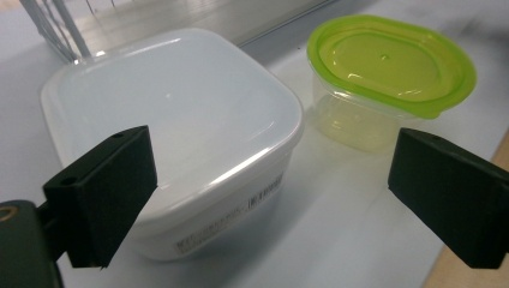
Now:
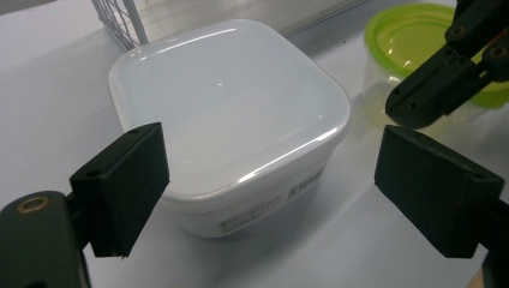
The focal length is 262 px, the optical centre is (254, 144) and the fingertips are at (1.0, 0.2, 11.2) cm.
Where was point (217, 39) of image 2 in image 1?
[165, 49]
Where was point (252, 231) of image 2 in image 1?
[211, 248]
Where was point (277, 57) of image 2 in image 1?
[228, 65]
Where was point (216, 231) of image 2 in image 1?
[173, 252]
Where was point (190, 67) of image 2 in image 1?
[135, 80]
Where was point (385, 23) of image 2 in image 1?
[327, 35]
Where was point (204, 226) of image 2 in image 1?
[160, 248]
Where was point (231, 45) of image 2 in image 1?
[179, 55]
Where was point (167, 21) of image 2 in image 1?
[116, 33]
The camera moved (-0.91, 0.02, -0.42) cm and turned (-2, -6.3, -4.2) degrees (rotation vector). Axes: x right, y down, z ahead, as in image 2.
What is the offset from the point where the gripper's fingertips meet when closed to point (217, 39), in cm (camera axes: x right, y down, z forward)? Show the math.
Same point in image 1: (165, 49)
Lens distortion: small
Without the rotation = (165, 49) rotated by (2, 6.3, 4.2) degrees = (202, 36)
Disparity in x = 202 - 217 = -15 px
Pixels from centre = 202 - 254 = -52 px
Depth = (focal length * move right - pixels from centre * move ahead) / disparity = (262 * (-0.91) - (-52) * (-0.42)) / (-15) = (-238.42 - 21.84) / (-15) = -260.26 / (-15) = 17.4 cm
Right of the camera = (x - centre x) * depth / focal length = (217 - 254) * 17.4 / 262 = -2.5 cm
Down from the camera = (y - centre y) * depth / focal length = (39 - 144) * 17.4 / 262 = -7.0 cm
Offset = (right, down, depth) - fingertips = (-2.5, -7.0, 17.4) - (1.0, 0.2, 11.2) = (-3.5, -7.2, 6.2) cm
Would closing now pinch that exact spot? no
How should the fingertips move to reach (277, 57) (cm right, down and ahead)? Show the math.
Same point in image 1: (228, 65)
Lens distortion: small
Without the rotation = (228, 65) rotated by (2, 6.3, 4.2) degrees = (263, 55)
Disparity in x = 263 - 277 = -14 px
Pixels from centre = 263 - 254 = 9 px
Depth = (focal length * move right - pixels from centre * move ahead) / disparity = (262 * (-0.91) - 9 * (-0.42)) / (-14) = (-238.42 - (-3.78)) / (-14) = -234.64 / (-14) = 16.8 cm
Right of the camera = (x - centre x) * depth / focal length = (277 - 254) * 16.8 / 262 = 1.5 cm
Down from the camera = (y - centre y) * depth / focal length = (57 - 144) * 16.8 / 262 = -5.6 cm
Offset = (right, down, depth) - fingertips = (1.5, -5.6, 16.8) - (1.0, 0.2, 11.2) = (0.5, -5.8, 5.6) cm
Would closing now pinch that exact spot? no
